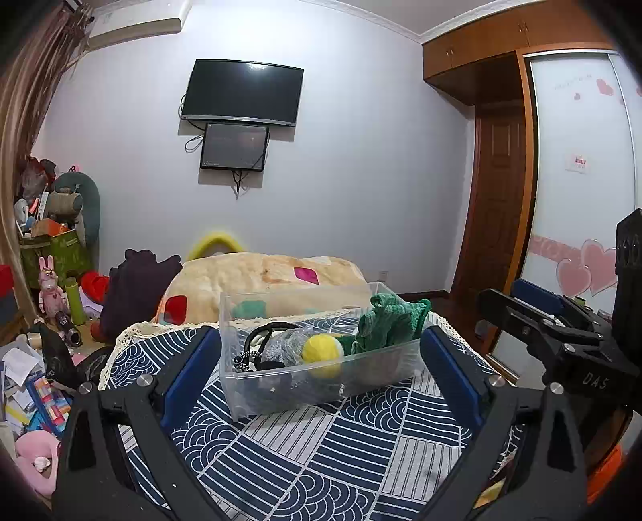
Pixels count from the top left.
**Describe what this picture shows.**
A robot's or hand-held device's black grippers are held over a bed with a blue-and-white patterned cover, where a clear plastic bin holds a green cloth and a yellow ball-like item, in a bedroom with two dark screens on the wall and a cluttered area on the left.

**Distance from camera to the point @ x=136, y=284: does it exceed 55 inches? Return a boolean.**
false

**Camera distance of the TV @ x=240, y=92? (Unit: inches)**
47.1 inches

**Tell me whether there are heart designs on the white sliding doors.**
Yes, there are pink hearts on the white doors.

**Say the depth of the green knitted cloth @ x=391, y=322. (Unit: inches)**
9.3 inches

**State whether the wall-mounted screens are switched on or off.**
Switched off

